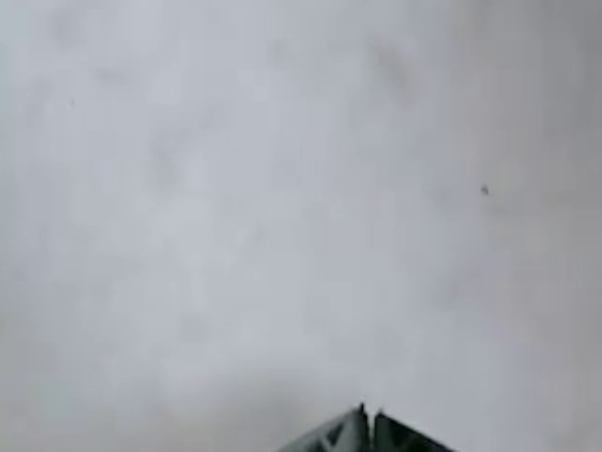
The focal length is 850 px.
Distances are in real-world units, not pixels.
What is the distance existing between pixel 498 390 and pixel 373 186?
43 millimetres

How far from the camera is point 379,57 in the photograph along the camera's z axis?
0.162 m

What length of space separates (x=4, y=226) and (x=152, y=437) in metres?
0.052

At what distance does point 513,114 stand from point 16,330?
0.101 m

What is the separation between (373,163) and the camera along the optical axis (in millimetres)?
157

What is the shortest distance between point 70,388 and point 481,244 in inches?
3.14

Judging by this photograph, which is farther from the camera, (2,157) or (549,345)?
(2,157)

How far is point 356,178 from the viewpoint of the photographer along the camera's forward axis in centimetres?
15.8

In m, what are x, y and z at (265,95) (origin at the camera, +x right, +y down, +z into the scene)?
(-0.006, -0.025, 0.167)

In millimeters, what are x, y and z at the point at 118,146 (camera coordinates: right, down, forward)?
(-35, -15, 173)

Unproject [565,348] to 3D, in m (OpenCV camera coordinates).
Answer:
(0.045, 0.021, 0.140)

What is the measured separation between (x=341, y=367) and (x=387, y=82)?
54 mm

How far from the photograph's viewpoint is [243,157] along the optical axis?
0.165m

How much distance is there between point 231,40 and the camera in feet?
0.565

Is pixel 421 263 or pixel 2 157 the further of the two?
pixel 2 157

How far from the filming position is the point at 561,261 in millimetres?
143

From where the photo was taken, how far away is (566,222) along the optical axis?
145mm

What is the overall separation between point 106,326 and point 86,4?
6.6cm

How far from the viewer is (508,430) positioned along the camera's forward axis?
0.139 m

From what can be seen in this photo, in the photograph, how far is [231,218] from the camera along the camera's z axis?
16.3 cm
